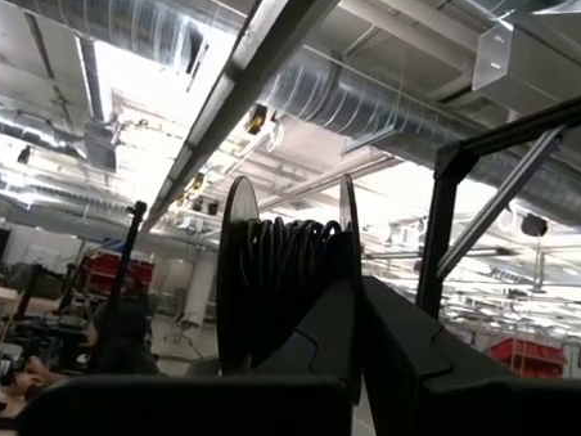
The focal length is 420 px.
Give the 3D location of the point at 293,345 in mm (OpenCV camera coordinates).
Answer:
(1, 21, 67)

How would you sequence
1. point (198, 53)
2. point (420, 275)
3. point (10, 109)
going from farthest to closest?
point (10, 109) > point (198, 53) > point (420, 275)

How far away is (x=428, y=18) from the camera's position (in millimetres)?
2093

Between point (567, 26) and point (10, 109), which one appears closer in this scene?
point (567, 26)

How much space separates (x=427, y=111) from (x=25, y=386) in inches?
111.82

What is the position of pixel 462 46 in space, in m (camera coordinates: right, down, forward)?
(0.971, -0.967, 2.287)

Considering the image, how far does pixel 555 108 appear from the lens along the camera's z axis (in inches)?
20.78

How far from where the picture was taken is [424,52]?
2.29m

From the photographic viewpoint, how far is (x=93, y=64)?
10.263 feet

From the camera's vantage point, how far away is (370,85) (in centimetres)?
265.8

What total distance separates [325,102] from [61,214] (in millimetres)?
4063

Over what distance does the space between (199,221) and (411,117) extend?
3.68m

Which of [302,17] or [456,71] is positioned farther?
[456,71]

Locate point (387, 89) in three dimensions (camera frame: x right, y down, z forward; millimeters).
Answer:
(642, -847, 2709)

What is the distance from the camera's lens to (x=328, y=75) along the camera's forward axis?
2.55 m

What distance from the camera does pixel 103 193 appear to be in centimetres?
538.9

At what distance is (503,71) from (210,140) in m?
1.67

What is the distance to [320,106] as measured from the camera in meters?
2.64

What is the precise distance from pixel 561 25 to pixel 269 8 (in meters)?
1.03

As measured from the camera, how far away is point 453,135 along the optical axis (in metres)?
2.90

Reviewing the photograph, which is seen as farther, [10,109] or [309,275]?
[10,109]

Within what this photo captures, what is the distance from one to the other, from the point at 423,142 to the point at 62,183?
4.42 m

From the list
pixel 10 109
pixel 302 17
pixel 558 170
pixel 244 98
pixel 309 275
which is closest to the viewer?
pixel 309 275
